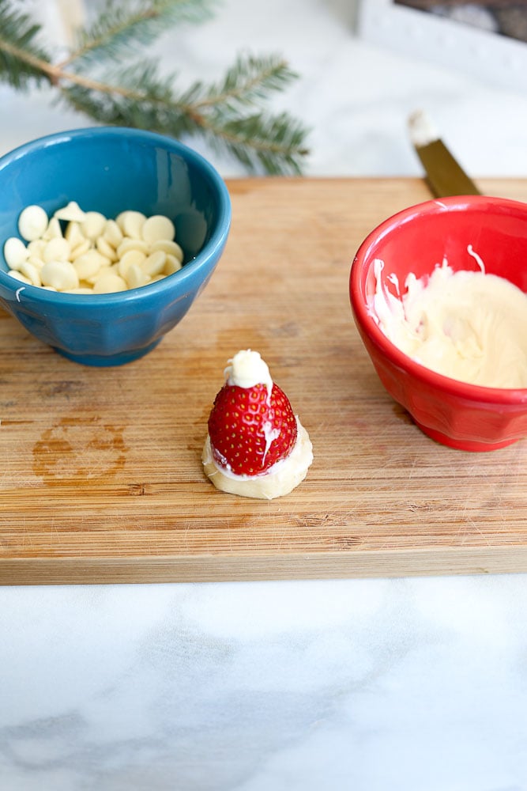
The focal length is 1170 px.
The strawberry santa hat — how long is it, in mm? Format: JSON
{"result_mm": 47}

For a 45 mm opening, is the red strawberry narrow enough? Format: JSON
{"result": true}

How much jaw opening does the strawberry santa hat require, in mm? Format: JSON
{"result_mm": 31}

